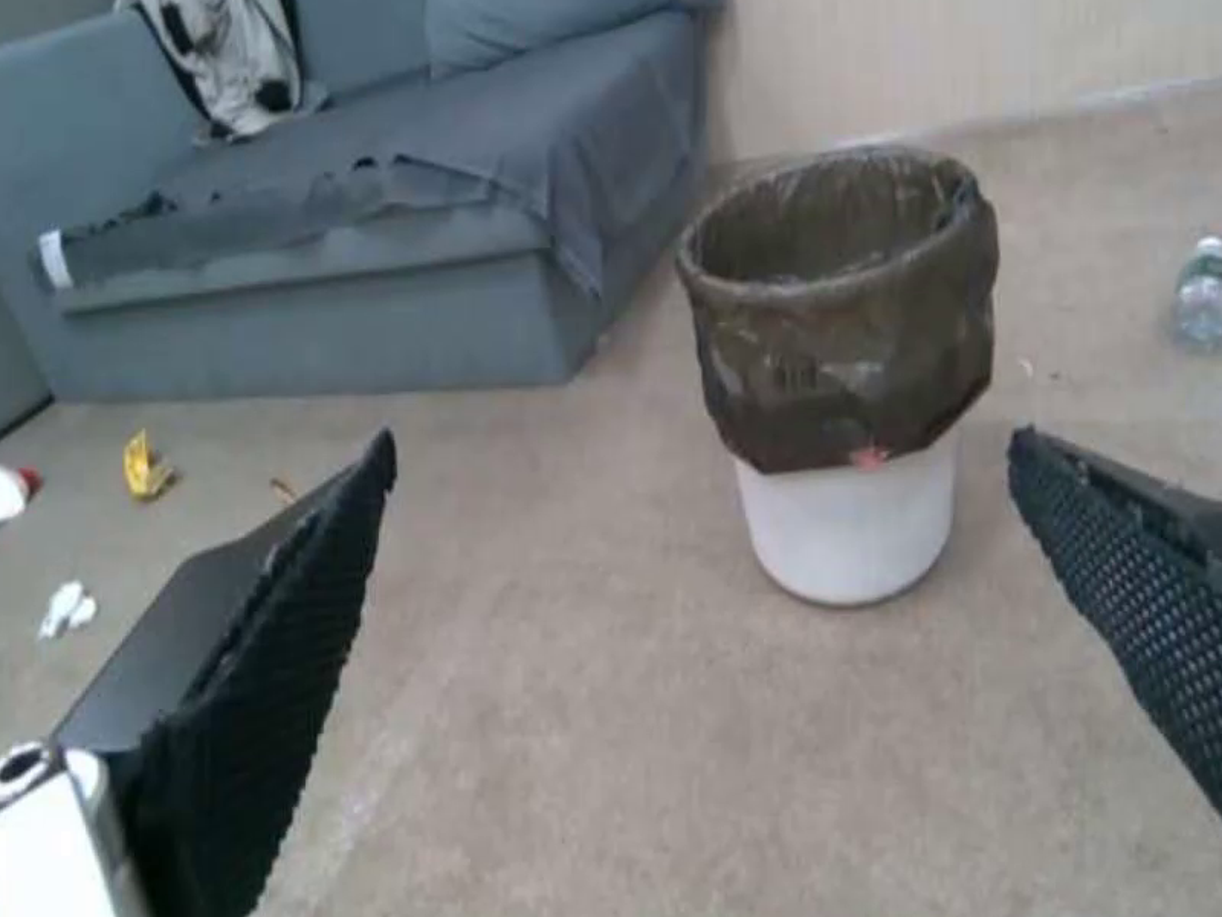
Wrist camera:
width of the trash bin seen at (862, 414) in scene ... 0.23 m.
